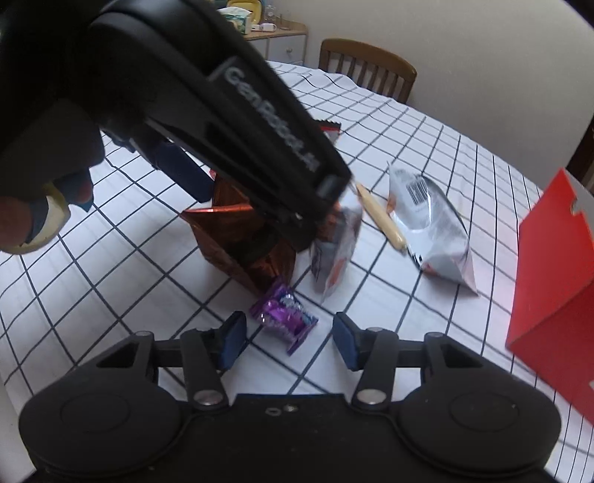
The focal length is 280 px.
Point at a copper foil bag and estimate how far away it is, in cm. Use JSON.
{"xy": [234, 237], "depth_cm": 14.8}
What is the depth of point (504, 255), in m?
0.240
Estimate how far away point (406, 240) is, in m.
0.225
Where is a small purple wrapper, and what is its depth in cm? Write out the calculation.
Pixel: (281, 314)
Endpoints: (270, 330), (299, 302)
Size in the image = √((299 − 270)² + (330 − 302)²) = 40 px
Actual size ≈ 2.4 cm
Distance from the camera = focal length × actual size / size in the image = 280 × 2.4 / 40 = 16.8 cm
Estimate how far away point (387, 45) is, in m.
0.843
